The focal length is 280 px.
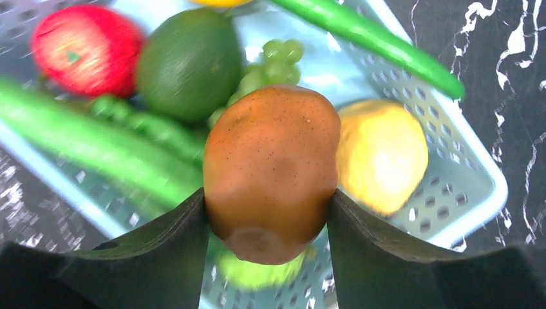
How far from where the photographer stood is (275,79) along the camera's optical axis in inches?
7.60

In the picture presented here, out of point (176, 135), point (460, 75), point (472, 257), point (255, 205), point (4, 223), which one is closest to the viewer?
point (472, 257)

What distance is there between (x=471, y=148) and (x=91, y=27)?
0.790ft

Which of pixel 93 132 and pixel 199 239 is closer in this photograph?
pixel 199 239

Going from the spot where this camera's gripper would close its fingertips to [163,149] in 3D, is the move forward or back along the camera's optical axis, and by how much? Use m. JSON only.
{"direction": "forward", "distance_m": 0.023}

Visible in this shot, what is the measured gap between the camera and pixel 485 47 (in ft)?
0.74

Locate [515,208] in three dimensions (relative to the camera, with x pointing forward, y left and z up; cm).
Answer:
(26.4, -23.1, -4.9)

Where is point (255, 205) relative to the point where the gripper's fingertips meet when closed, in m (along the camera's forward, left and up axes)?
(-0.035, 0.006, -0.001)

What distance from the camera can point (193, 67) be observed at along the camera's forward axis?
172 millimetres

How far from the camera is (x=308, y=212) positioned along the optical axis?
0.12m

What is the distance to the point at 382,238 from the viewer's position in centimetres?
8.1

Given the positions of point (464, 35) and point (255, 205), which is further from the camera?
point (464, 35)

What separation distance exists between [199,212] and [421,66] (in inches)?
5.09

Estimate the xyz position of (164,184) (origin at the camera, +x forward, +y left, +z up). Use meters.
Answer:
(0.167, 0.066, -0.016)

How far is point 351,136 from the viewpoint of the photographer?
18.5 cm

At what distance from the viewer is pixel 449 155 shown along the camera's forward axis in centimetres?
19.8

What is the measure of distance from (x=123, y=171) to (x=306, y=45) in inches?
6.38

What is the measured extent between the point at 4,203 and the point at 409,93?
36.9 centimetres

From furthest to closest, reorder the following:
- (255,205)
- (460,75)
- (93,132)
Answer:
(460,75) → (93,132) → (255,205)

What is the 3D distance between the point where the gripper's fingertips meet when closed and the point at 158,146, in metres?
0.08

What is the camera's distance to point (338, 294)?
122 mm

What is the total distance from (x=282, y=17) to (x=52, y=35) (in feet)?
0.50

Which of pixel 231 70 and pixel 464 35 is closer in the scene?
pixel 231 70

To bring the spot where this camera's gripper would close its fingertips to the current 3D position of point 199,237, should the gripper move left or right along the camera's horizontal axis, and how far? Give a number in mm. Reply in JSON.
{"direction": "left", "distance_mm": 29}

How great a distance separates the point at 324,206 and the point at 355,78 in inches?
5.58

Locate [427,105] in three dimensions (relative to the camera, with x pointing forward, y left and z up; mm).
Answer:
(172, -95, 32)

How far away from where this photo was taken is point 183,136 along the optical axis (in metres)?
0.18
